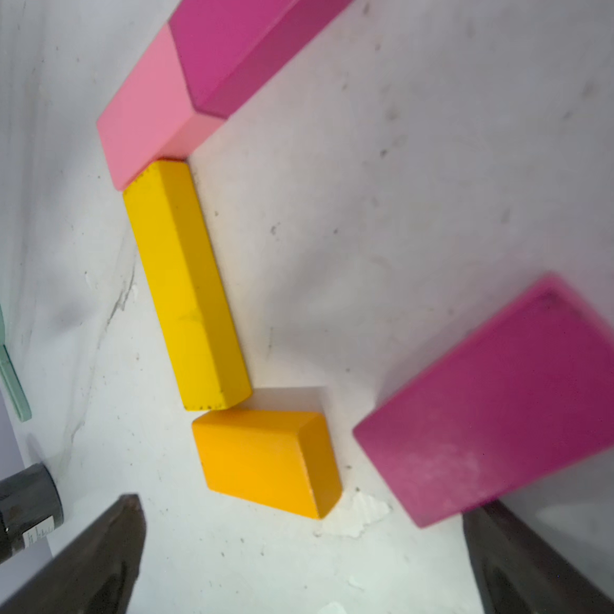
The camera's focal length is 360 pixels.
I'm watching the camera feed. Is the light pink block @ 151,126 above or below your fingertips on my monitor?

above

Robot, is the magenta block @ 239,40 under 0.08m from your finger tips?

nope

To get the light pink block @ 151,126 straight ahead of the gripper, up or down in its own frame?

up

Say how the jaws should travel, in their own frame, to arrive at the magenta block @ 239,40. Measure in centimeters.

left by 1.8cm, up by 10.6cm, forward by 5.3cm

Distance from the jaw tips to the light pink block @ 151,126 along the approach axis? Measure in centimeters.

approx. 7.6cm

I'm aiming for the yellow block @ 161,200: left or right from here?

left

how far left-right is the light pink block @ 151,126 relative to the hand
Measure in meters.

left by 0.054m

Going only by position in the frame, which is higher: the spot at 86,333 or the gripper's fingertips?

the spot at 86,333

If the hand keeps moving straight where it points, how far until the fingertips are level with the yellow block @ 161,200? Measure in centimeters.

approx. 7.1cm

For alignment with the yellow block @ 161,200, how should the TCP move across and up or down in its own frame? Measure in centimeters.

left by 5.2cm, up by 6.3cm

